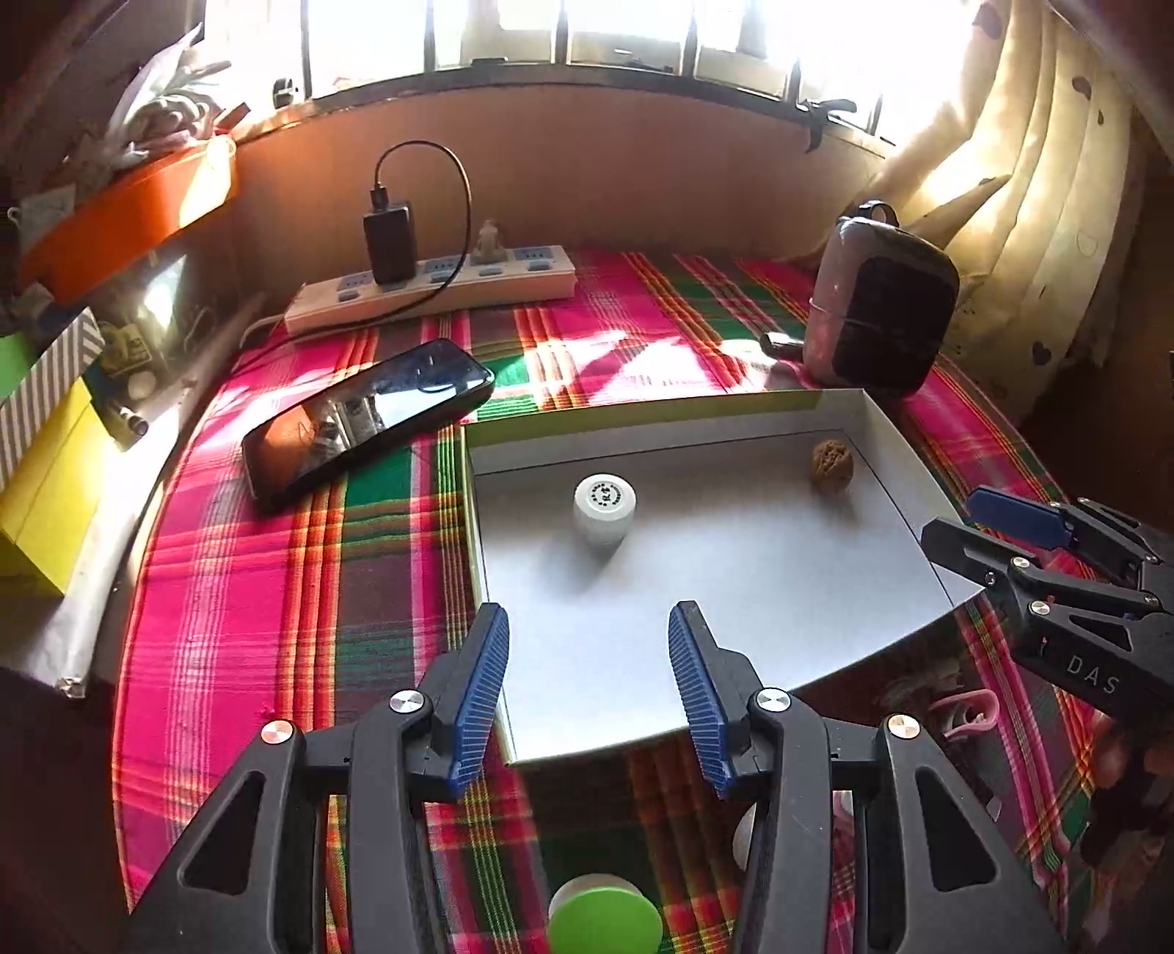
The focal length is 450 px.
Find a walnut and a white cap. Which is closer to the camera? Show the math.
Walnut: at (833, 465), depth ≈ 21.7 cm
White cap: at (605, 498), depth ≈ 19.6 cm
Depths: 19.6 < 21.7
Answer: white cap
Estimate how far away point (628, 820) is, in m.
0.131
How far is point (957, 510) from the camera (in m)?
0.234
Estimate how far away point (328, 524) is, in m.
0.202
